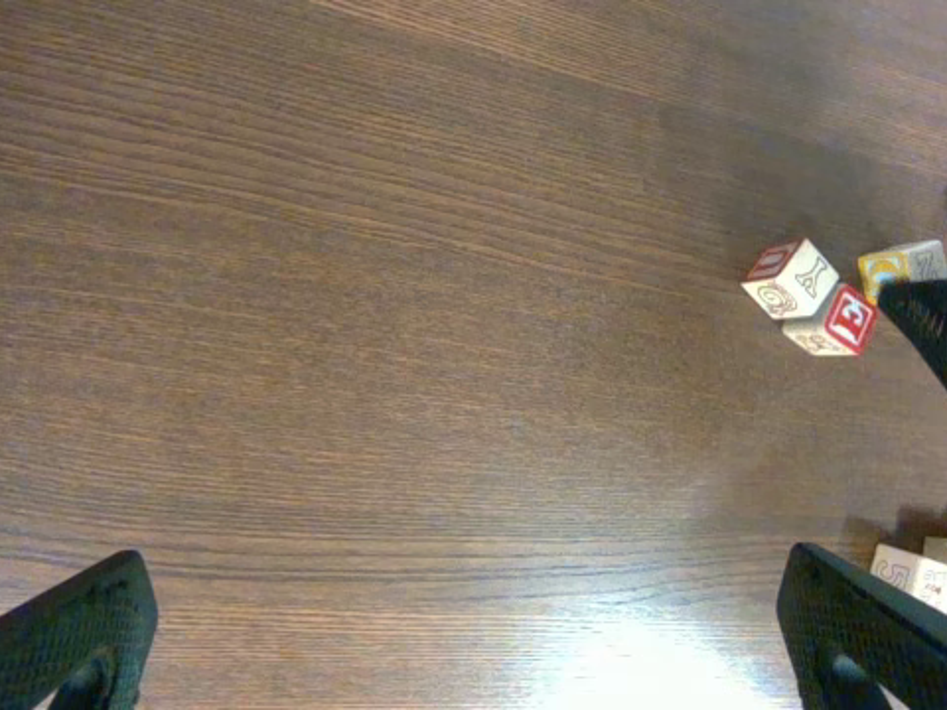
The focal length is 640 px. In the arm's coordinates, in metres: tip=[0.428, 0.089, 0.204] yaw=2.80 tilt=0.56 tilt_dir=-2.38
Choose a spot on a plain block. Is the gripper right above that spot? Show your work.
Plain block: pixel (914, 568)
Spot straight below the gripper: (346, 444)
Error right in the image ≈ 0.319 m
Error up in the image ≈ -0.077 m
Image right, in the arm's axes = (cos(yaw), sin(yaw)) = (cos(2.80), sin(2.80)) = (-0.942, 0.335)
Image up, in the arm's axes = (-sin(yaw), cos(yaw)) = (-0.335, -0.942)
Move = error right × image right + error up × image up = 0.319 × (-0.942, 0.335) + (-0.077) × (-0.335, -0.942) = (-0.275, 0.179) m
Target = tip + move = (0.428, 0.089) + (-0.275, 0.179) = (0.153, 0.268) m
Distance to move = √((-0.275)² + 0.179²) = 0.328 m
Lined up (within 0.02 m)? 0.328 ≥ 0.02, so no
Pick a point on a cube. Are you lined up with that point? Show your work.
Cube: pixel (792, 279)
Spot straight below the gripper: (346, 444)
Error right in the image ≈ 0.228 m
Error up in the image ≈ 0.085 m
Image right, in the arm's axes = (cos(yaw), sin(yaw)) = (cos(2.80), sin(2.80)) = (-0.942, 0.335)
Image up, in the arm's axes = (-sin(yaw), cos(yaw)) = (-0.335, -0.942)
Move = error right × image right + error up × image up = 0.228 × (-0.942, 0.335) + 0.085 × (-0.335, -0.942) = (-0.243, -0.004) m
Target = tip + move = (0.428, 0.089) + (-0.243, -0.004) = (0.185, 0.085) m
Distance to move = √((-0.243)² + (-0.004)²) = 0.243 m
Lined up (within 0.02 m)? 0.243 ≥ 0.02, so no
